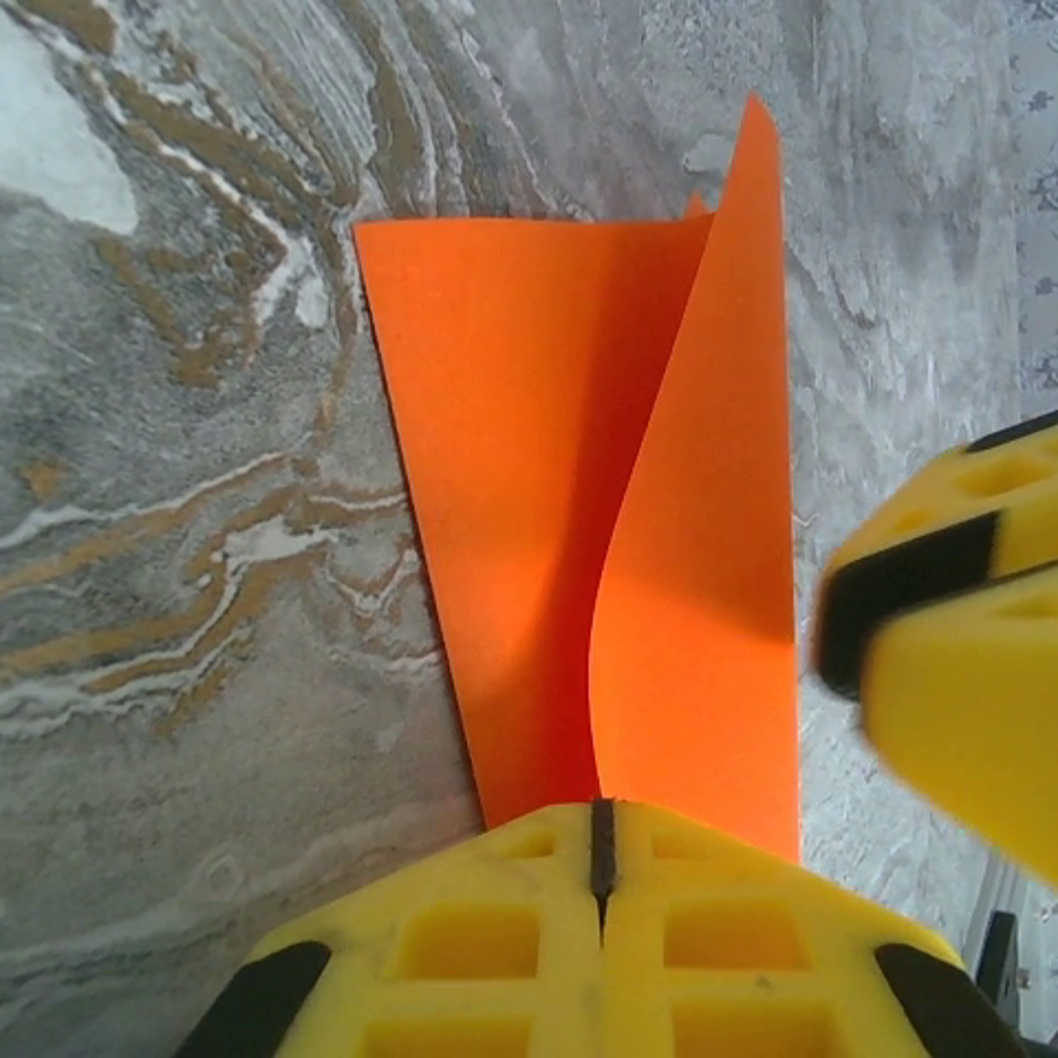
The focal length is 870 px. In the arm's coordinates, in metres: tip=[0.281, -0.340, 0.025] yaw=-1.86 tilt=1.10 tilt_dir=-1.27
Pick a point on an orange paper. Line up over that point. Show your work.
Orange paper: at (600, 508)
Spot straight below the gripper: (500, 836)
Error right in the picture: about 0.013 m
Error up in the picture: about 0.039 m
Picture right, in the arm's axes = (cos(yaw), sin(yaw)) = (cos(-1.86), sin(-1.86)) = (-0.285, -0.958)
Picture up, in the arm's axes = (-sin(yaw), cos(yaw)) = (0.958, -0.285)
Move = error right * picture right + error up * picture up = 0.013 * (-0.285, -0.958) + 0.039 * (0.958, -0.285) = (0.034, -0.024) m
New position = tip + move = (0.281, -0.340) + (0.034, -0.024) = (0.315, -0.364) m
Distance to move = sqrt(0.034^2 + (-0.024)^2) = 0.042 m
Lined up to begin with (within 0.02 m)? 0.042 >= 0.02, so no
